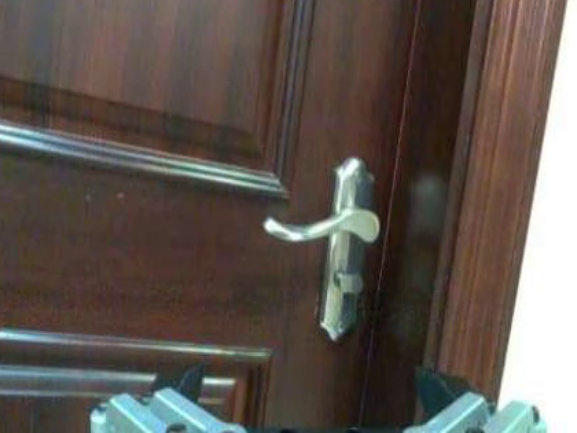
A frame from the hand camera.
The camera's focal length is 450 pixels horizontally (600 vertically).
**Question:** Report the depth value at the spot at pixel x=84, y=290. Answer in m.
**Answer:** 0.409 metres

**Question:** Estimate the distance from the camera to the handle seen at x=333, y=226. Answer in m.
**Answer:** 0.430 metres

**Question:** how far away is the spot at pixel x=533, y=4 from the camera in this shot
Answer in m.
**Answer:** 0.387 metres

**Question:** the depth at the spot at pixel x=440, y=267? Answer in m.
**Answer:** 0.421 metres

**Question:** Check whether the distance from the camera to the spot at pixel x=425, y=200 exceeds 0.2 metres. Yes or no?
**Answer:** yes

